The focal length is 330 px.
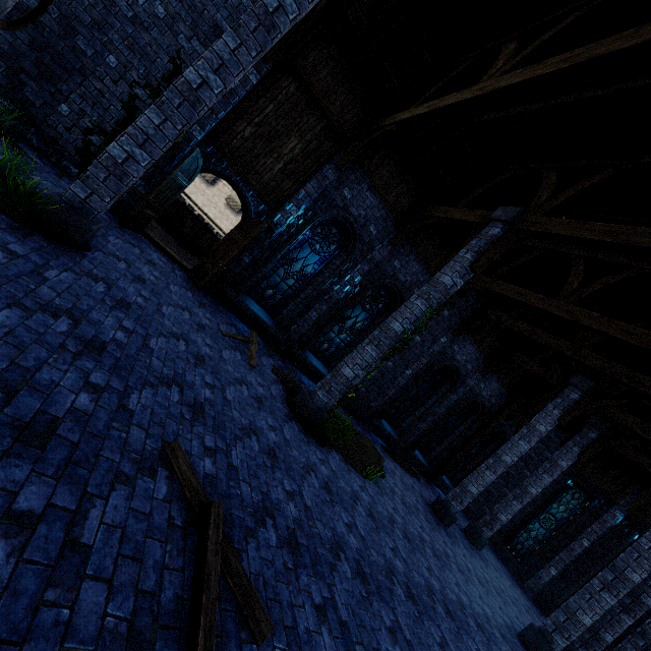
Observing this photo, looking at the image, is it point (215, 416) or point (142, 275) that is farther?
point (142, 275)

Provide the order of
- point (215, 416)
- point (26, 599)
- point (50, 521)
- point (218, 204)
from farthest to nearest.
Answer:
point (218, 204) → point (215, 416) → point (50, 521) → point (26, 599)

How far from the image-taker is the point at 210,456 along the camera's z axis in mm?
3971

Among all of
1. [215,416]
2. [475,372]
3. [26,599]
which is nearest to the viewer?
[26,599]

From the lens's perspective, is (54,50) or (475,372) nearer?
(54,50)

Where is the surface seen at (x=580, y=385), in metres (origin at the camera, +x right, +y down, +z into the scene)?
(9.05, 2.11, 11.55)

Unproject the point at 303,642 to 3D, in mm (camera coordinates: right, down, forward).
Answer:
(-202, 2926, 3006)

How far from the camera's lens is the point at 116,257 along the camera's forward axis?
6262 millimetres

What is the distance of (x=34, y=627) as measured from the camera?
1.71m

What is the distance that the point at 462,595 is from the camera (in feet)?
24.7

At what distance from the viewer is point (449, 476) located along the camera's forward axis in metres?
17.9

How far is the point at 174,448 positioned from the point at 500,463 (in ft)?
38.9

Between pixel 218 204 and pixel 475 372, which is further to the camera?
pixel 218 204

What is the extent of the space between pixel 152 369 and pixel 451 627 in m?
6.74

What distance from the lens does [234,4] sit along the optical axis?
7430mm

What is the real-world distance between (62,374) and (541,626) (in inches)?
488

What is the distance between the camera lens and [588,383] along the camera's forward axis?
11.4 metres

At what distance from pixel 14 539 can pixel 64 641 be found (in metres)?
0.63

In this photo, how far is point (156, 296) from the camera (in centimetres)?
639

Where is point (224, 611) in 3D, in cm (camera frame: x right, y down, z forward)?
(-81, 230, 261)

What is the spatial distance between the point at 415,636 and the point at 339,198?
9.81 m

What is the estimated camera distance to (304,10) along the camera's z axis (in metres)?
5.01

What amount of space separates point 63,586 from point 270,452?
3.46 metres
